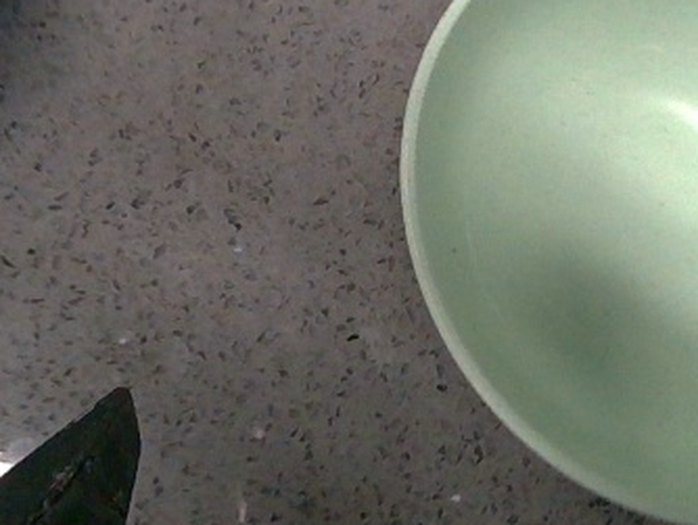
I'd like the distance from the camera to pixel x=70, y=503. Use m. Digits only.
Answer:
0.087
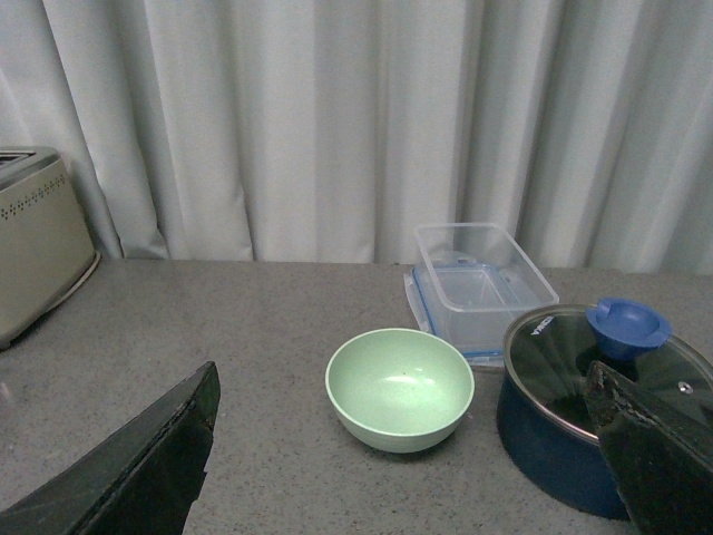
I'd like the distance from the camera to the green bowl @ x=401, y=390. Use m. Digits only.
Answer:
0.453
